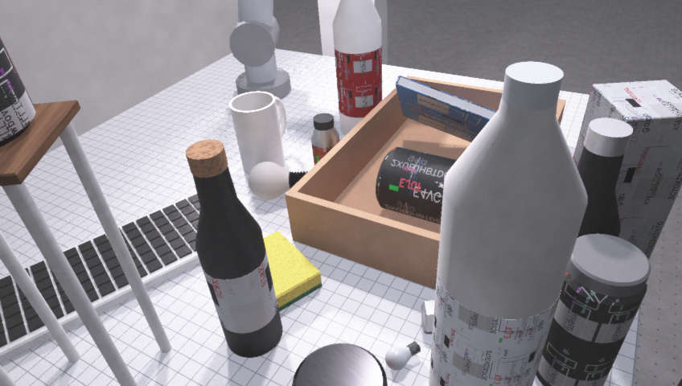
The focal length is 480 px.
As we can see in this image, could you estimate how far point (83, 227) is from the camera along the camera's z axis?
0.684m

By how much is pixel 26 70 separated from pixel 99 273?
0.431m

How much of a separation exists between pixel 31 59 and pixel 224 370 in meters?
0.644

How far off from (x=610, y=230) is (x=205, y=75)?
0.930m

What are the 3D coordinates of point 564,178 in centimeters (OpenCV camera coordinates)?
(12.8, -0.8, 27.8)

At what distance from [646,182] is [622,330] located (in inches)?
5.99

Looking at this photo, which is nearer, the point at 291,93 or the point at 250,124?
the point at 250,124

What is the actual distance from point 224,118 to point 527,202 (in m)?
0.744

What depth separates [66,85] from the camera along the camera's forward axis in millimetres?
862

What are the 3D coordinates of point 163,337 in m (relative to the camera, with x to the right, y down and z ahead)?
(-0.181, 0.147, 0.494)

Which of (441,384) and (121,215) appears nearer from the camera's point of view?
(441,384)

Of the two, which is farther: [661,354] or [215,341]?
[661,354]

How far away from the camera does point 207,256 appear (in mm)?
414

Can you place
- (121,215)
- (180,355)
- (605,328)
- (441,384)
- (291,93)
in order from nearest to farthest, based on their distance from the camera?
(605,328), (441,384), (180,355), (121,215), (291,93)

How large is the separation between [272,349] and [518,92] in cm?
36.3

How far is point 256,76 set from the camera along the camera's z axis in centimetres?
95.5

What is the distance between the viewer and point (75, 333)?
0.534 m

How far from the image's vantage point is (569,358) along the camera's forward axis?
1.320ft

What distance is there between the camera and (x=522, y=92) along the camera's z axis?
26.1 cm

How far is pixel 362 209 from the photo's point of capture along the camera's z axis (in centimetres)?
67.1

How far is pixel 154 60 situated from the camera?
3.323ft

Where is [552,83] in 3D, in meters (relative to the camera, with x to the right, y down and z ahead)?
(0.112, -0.058, 0.255)

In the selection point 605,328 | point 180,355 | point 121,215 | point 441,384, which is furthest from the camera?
point 121,215
